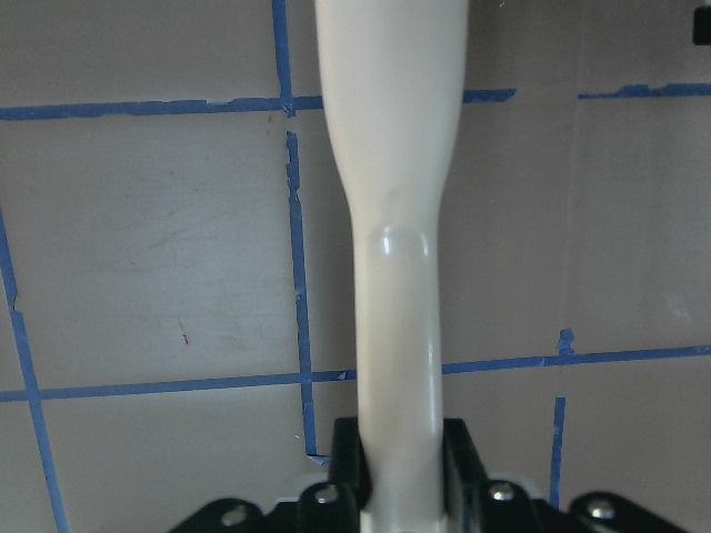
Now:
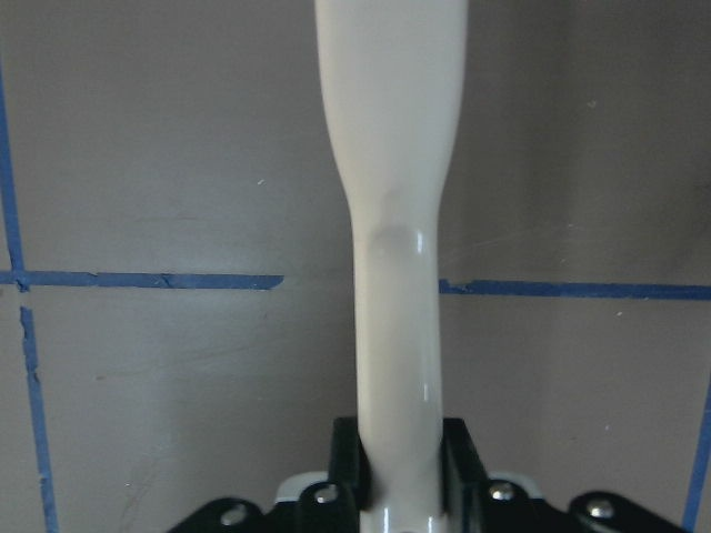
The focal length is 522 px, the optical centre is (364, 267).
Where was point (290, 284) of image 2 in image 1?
[520, 97]
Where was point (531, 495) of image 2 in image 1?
on the gripper
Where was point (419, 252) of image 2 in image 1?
moved
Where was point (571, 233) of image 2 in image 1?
out of view
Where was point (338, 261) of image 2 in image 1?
[561, 73]
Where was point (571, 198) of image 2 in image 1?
out of view
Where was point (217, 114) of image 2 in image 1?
out of view
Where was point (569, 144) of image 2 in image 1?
out of view
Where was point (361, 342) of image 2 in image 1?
moved
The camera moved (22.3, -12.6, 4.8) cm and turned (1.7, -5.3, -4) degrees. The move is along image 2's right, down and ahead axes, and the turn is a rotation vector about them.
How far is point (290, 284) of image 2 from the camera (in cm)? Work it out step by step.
Same point in image 1: (520, 97)
Lens distortion: small
Without the rotation = (520, 97) rotated by (-1.7, 5.3, 4) degrees = (584, 122)
Shift in x = 584 − 290 = 294 px
Pixels from centre = 584 − 364 = 220 px
Depth = (focal length × move right − pixels from centre × move ahead) ÷ shift = (522 × 22.3 − 220 × 4.8) ÷ 294 = (11640.6 − 1056) ÷ 294 = 10584.6 ÷ 294 = 36.0 cm
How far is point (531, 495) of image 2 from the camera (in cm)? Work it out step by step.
Same point in image 1: it moves with the camera, so can't triangulate
Estimated depth ≈ 11.1 cm
